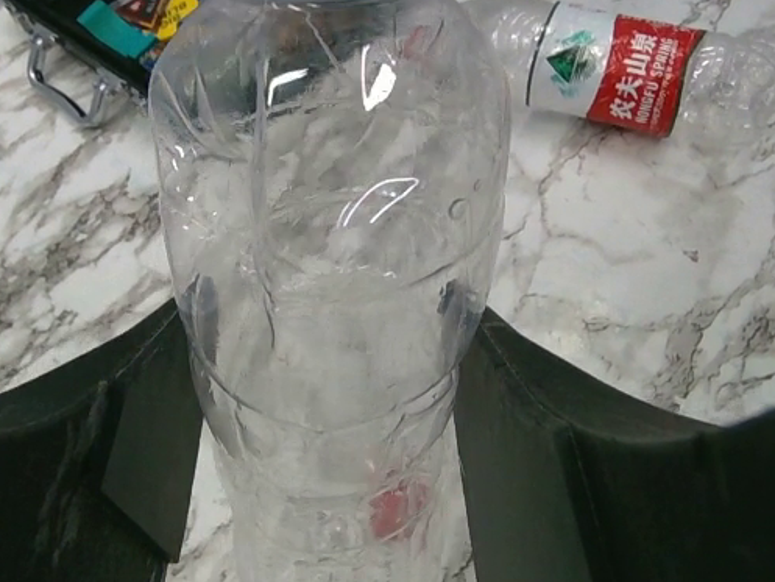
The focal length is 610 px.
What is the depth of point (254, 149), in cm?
8.4
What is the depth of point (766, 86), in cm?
32.1
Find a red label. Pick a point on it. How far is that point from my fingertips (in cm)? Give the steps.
Where the fingertips would meet: at (331, 301), depth ≈ 14.9 cm
Red label: at (640, 91), depth ≈ 33.8 cm
Forward = object depth − fingertip depth = 33.8 − 14.9 = 18.9 cm
Right of the fingertips ≈ 16.3 cm
Down from the fingertips ≈ -9.3 cm
Total distance = √(forward² + right² + down²) = √(18.9² + 16.3² + (-9.3)²) = 26.6 cm
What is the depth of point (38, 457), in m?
0.063
